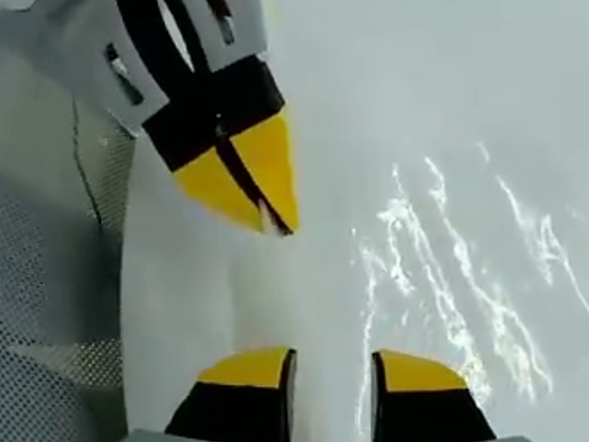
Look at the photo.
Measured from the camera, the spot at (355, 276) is 204 mm away.
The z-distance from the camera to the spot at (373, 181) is 230 mm.
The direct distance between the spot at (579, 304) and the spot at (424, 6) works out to 312 mm.
